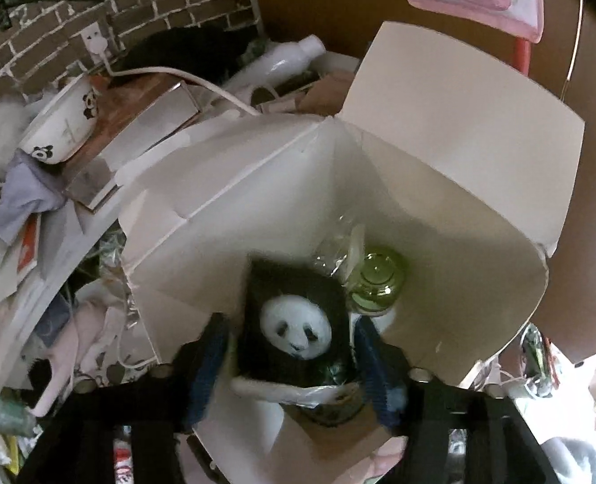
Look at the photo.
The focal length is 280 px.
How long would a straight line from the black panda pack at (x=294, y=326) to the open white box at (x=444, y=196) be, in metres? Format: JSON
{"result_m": 0.102}
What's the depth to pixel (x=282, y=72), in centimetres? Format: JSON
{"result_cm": 32.5}
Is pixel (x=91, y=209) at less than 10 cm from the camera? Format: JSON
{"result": false}
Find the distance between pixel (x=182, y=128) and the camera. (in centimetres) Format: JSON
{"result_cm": 24.4}
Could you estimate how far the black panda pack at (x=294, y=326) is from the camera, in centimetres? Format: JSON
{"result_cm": 11.7}
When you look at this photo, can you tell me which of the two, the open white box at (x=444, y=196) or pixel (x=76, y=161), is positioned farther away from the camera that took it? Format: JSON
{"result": "pixel (x=76, y=161)"}
